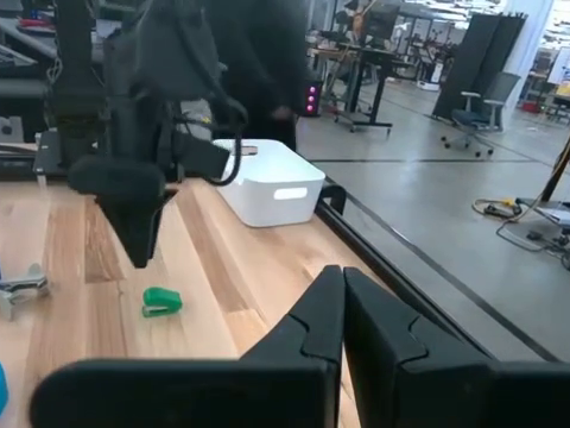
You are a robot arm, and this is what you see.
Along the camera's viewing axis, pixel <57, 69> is 57 cm out.
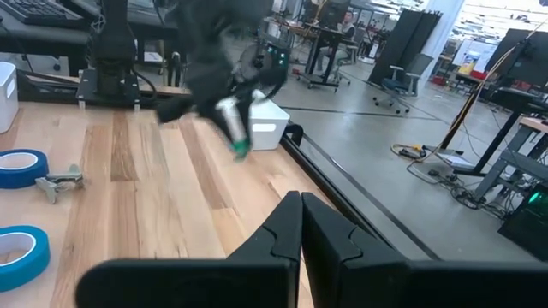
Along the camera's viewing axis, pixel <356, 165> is 273 cm out.
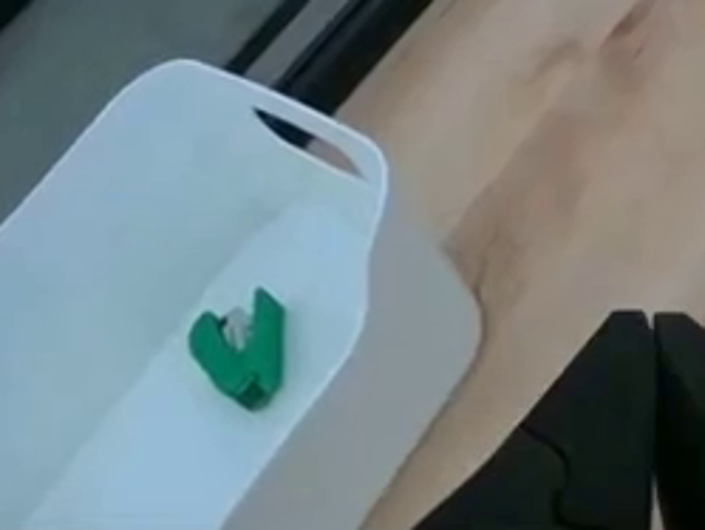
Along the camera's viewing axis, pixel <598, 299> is 29 cm out.
